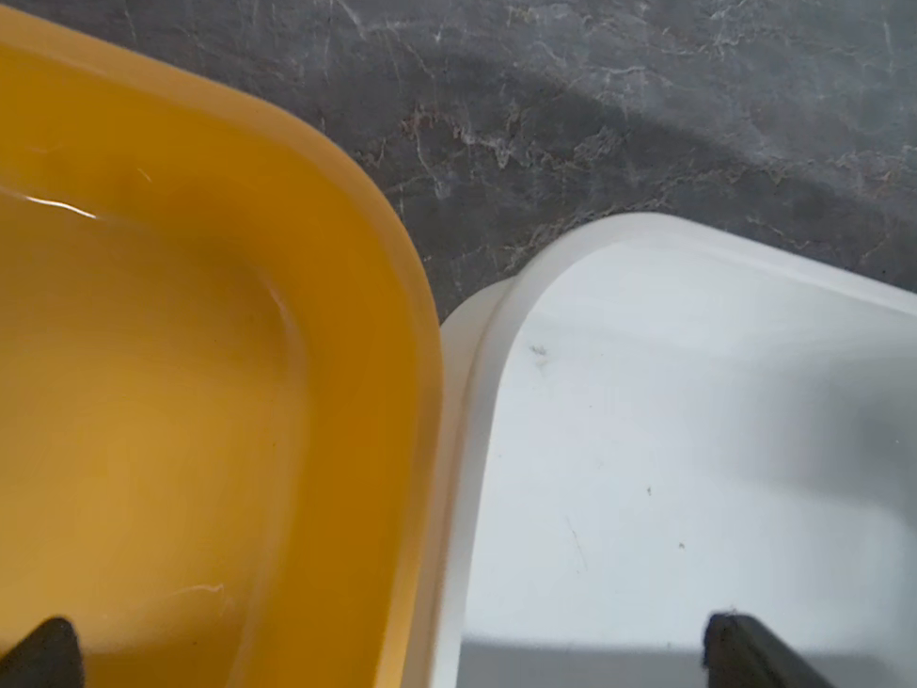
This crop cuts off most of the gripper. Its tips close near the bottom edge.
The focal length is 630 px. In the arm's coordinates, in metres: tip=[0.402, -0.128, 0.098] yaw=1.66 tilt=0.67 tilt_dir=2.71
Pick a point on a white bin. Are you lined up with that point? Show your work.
White bin: at (732, 430)
Going straight down, the gripper lands at: (278, 532)
Error right in the image ≈ 0.168 m
Error up in the image ≈ 0.019 m
Image right, in the arm's axes = (cos(yaw), sin(yaw)) = (cos(1.66), sin(1.66)) = (-0.089, 0.996)
Image up, in the arm's axes = (-sin(yaw), cos(yaw)) = (-0.996, -0.089)
Move = error right × image right + error up × image up = 0.168 × (-0.089, 0.996) + 0.019 × (-0.996, -0.089) = (-0.034, 0.166) m
New position = tip + move = (0.402, -0.128) + (-0.034, 0.166) = (0.368, 0.038) m
Distance to move = √((-0.034)² + 0.166²) = 0.169 m
Lined up (within 0.02 m)? 0.169 ≥ 0.02, so no
